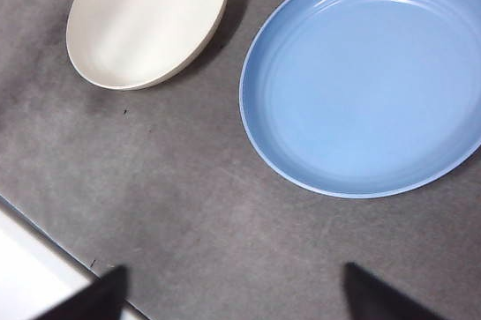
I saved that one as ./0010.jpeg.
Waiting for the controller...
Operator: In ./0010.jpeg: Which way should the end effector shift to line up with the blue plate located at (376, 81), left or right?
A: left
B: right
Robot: B
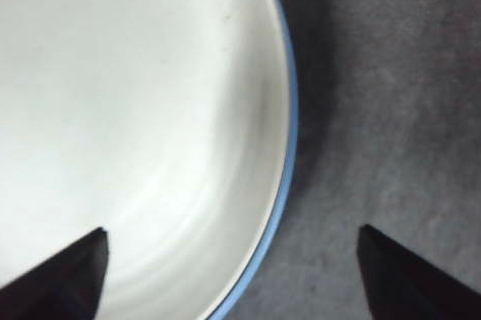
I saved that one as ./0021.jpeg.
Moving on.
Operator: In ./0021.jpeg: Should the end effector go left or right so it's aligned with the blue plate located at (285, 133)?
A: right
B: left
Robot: A
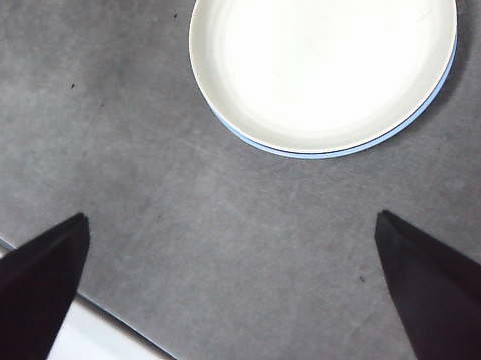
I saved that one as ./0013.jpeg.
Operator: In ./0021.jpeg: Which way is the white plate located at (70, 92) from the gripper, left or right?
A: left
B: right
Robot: A
